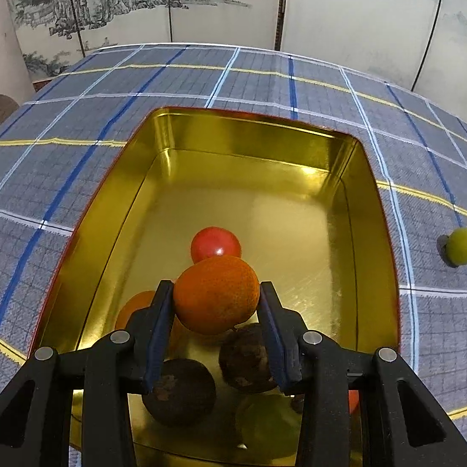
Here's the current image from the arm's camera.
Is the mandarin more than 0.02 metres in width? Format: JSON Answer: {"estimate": true}
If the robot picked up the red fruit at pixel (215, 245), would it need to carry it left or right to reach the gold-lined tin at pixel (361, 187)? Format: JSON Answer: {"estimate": "right"}
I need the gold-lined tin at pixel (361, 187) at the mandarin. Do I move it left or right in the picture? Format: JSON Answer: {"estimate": "left"}
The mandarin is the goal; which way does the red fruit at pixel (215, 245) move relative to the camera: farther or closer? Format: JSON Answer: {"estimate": "closer"}
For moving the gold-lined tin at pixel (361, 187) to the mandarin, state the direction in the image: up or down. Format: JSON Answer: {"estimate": "down"}
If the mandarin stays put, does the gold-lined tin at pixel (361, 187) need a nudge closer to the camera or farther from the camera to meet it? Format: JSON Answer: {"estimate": "closer"}
